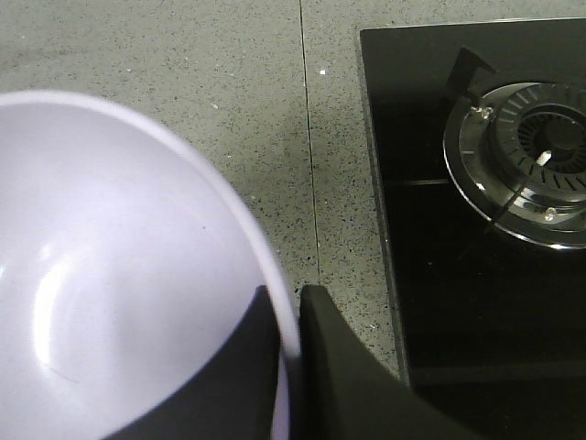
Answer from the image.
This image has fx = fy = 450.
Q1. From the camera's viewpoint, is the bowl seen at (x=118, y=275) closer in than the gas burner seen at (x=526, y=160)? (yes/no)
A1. Yes.

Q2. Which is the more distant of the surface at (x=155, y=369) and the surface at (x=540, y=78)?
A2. Looks like the surface at (x=540, y=78).

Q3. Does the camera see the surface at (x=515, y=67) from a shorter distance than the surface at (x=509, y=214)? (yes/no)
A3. No.

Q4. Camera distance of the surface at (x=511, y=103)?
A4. The surface at (x=511, y=103) sits about 15.6 in away.

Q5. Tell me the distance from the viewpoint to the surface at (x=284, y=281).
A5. Somewhere near 3.8 in.

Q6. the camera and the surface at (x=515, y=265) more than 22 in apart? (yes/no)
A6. No.

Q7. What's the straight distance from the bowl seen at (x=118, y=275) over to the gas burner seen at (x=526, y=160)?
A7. Looks like 13.1 in.

